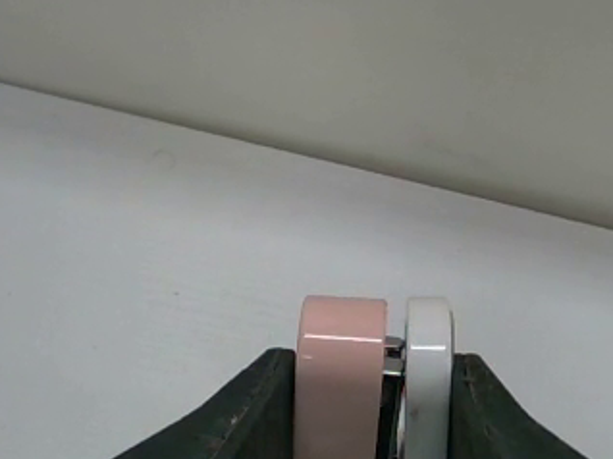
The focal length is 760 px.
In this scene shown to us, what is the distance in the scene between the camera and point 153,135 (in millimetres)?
335

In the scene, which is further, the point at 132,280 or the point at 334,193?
the point at 334,193

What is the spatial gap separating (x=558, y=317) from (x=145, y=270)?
0.538 feet

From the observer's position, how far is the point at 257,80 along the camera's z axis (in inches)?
12.02

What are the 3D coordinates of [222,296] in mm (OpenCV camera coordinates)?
(-31, 26, 294)

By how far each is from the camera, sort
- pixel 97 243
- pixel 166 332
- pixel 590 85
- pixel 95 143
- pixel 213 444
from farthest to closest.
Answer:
pixel 95 143, pixel 97 243, pixel 166 332, pixel 590 85, pixel 213 444

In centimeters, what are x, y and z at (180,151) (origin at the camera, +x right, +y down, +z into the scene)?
(-5.3, -3.3, 33.1)

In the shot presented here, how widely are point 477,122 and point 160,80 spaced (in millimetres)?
129

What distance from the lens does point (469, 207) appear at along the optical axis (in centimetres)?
32.2

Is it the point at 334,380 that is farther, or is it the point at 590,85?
the point at 590,85

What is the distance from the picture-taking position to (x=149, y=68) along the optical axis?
1.039 ft

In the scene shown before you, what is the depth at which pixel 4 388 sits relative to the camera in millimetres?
271

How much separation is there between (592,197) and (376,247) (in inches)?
3.69

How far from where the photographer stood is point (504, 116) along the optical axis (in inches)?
11.26

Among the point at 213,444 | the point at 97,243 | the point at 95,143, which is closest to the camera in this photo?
the point at 213,444

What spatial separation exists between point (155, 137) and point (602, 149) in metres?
0.186

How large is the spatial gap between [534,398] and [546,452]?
19.7 cm

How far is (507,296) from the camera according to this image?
29.9 cm

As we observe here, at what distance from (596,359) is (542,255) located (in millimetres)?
50

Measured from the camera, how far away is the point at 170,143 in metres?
0.333

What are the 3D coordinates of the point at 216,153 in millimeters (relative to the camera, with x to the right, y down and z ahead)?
(-37, -32, 331)

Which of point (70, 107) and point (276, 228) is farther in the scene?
point (70, 107)

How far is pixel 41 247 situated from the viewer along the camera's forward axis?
0.303 m
